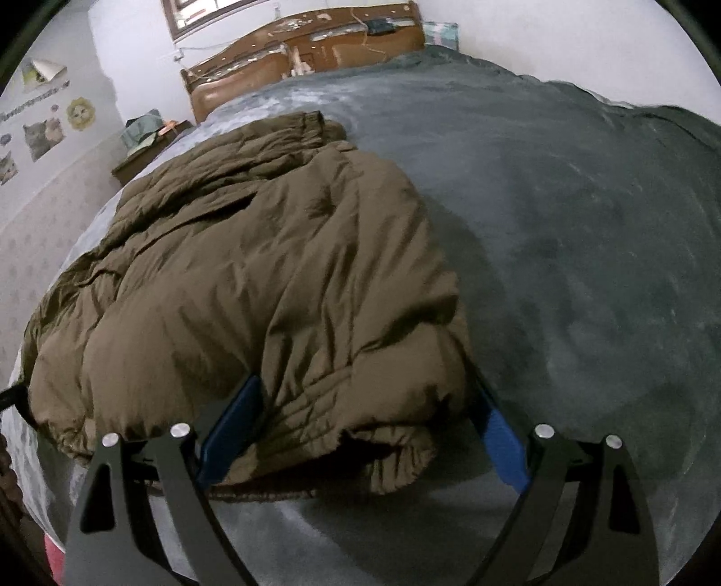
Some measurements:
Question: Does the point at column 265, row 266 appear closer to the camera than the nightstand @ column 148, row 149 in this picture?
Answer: yes

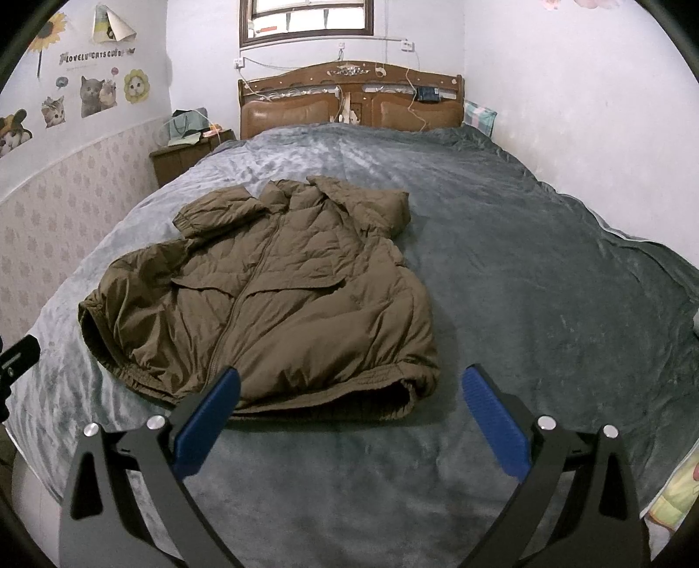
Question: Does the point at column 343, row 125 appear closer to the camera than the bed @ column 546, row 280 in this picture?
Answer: no

